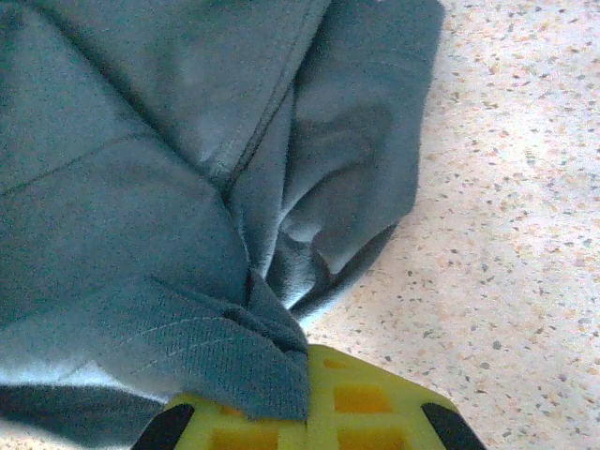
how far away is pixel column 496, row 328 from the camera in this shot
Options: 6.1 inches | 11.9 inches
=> 6.1 inches
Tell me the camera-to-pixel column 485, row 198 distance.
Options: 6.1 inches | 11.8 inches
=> 6.1 inches
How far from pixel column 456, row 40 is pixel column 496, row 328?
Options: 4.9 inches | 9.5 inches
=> 4.9 inches
